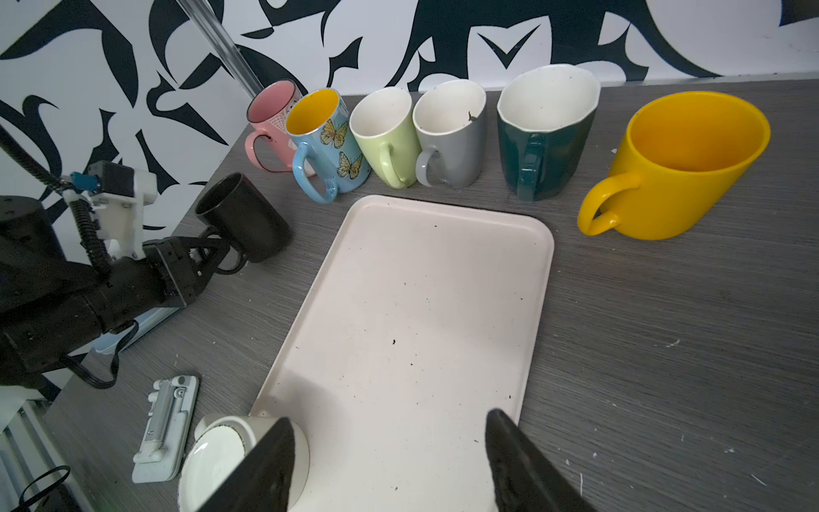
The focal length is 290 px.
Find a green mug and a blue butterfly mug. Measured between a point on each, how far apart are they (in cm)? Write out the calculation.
Green mug: pixel (390, 137), depth: about 33.7 cm
Blue butterfly mug: pixel (317, 148), depth: about 38.0 cm
Gap in the image plane: about 9.8 cm
Depth gap = 38.0 - 33.7 = 4.3 cm
Total distance = sqrt(gap in the image plane^2 + depth gap^2) = sqrt(9.8^2 + 4.3^2) = 10.7 cm
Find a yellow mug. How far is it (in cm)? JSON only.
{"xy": [695, 137], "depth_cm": 24.4}
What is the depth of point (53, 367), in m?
0.250
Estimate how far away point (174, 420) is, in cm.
36.6
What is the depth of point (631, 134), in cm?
24.6
